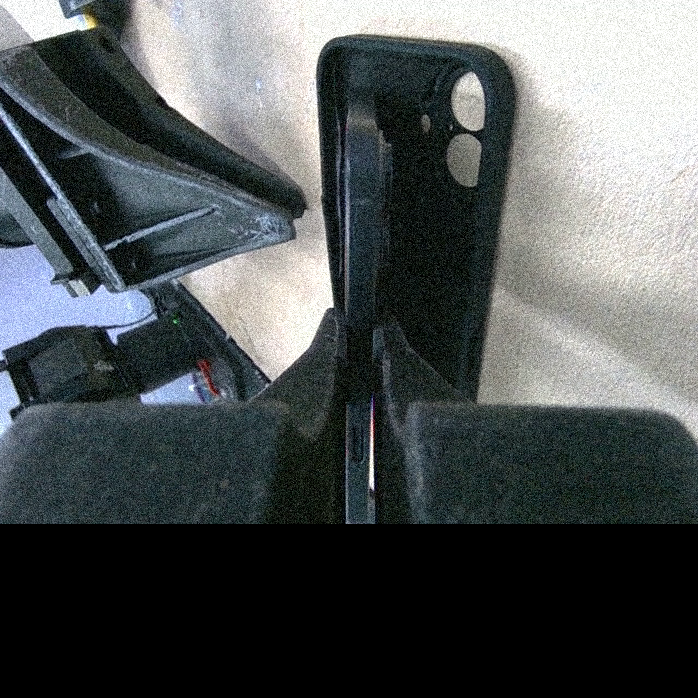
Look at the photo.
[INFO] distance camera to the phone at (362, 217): 11 centimeters
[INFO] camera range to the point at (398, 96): 16 centimeters
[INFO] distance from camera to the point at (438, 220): 16 centimeters
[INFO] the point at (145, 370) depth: 43 centimeters
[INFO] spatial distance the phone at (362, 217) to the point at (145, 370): 39 centimeters
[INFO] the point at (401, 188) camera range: 17 centimeters
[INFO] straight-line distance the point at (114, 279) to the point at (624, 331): 20 centimeters
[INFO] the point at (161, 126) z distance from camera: 21 centimeters
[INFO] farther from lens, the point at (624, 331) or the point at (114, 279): The point at (114, 279)
